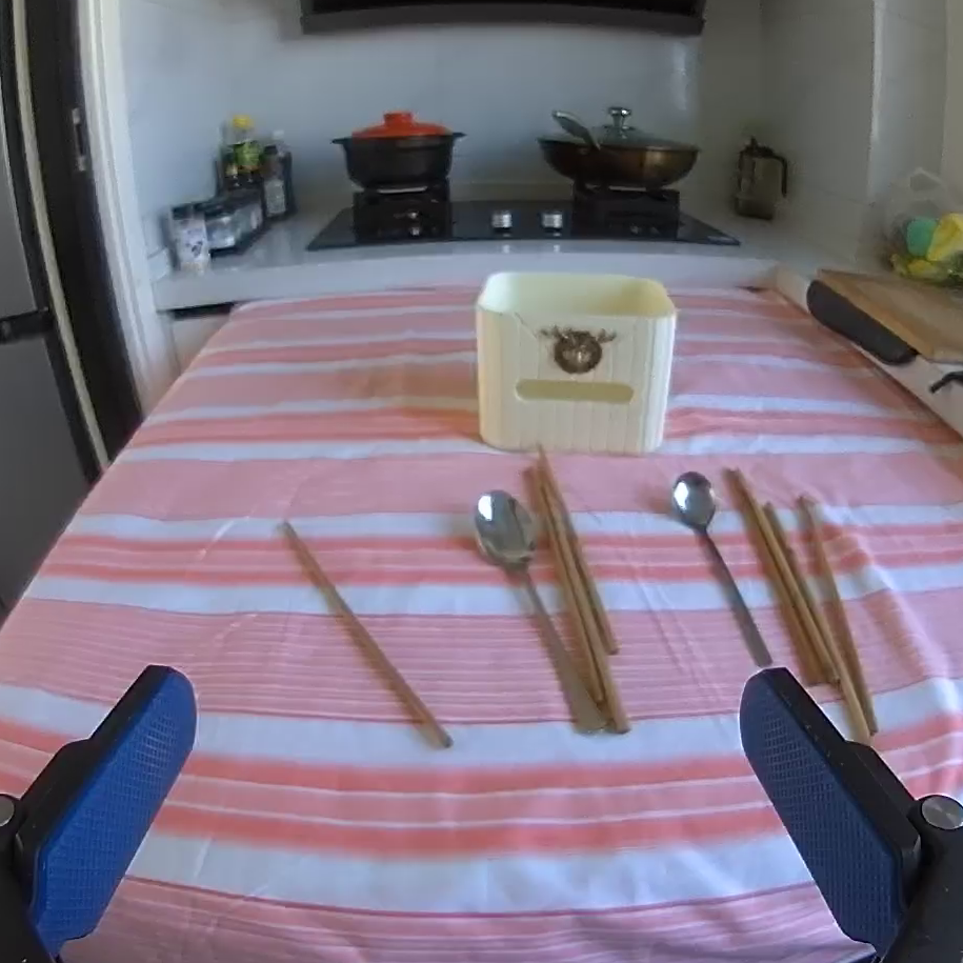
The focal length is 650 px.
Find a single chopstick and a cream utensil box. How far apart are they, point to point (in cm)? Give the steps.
Single chopstick: at (362, 636), depth ≈ 38.1 cm
Cream utensil box: at (577, 365), depth ≈ 50.9 cm
Offset across the image ≈ 24.0 cm
Depth offset = 50.9 − 38.1 = 12.8 cm
Total distance = √(offset across the image² + depth offset²) = √(24.0² + 12.8²) = 27.2 cm
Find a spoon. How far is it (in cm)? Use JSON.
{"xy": [512, 534], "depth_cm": 44.3}
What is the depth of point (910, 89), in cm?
82.3
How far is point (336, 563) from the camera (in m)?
0.440
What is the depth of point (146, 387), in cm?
96.8
